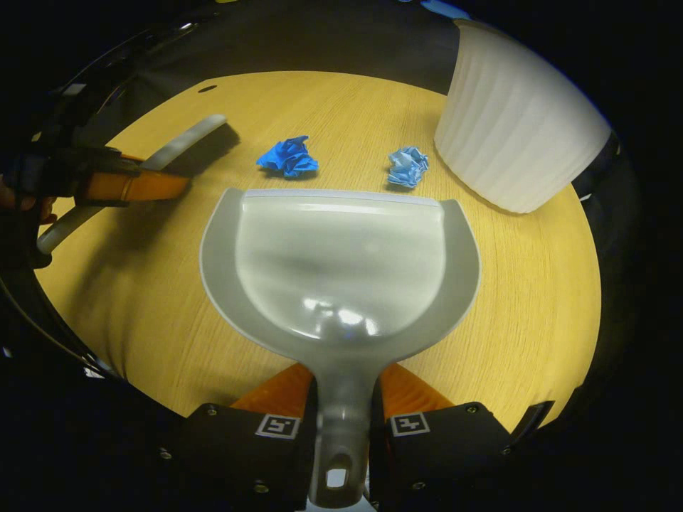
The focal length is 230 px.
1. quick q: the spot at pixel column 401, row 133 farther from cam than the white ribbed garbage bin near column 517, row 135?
Yes.
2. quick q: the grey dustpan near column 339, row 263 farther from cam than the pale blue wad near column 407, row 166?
No.
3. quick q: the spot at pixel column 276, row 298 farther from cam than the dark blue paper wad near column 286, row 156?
No.
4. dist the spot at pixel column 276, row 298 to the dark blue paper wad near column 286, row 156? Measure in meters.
0.151m.
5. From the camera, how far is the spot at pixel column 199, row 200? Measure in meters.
0.202m.
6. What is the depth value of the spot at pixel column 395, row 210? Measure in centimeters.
19.1cm.
